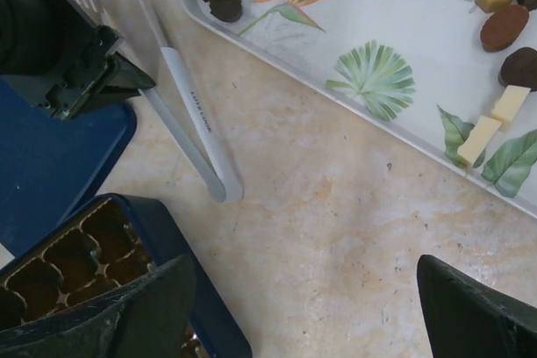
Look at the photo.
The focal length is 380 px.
**Question:** left or right: which way does the tray at (386, 53) go to reach the blue lid at (30, 162)?
**Answer:** Left

**Question:** If the blue lid at (30, 162) were slid to the tray at (386, 53), which way would it move in the image, down or up?
**Answer:** Up

